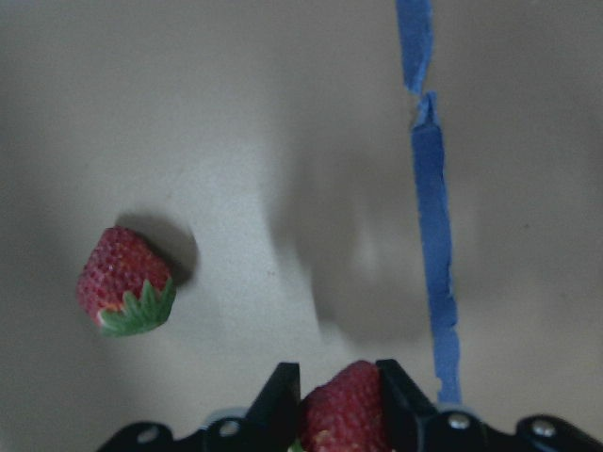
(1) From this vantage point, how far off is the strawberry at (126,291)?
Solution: 15 centimeters
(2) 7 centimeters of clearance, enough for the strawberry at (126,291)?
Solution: yes
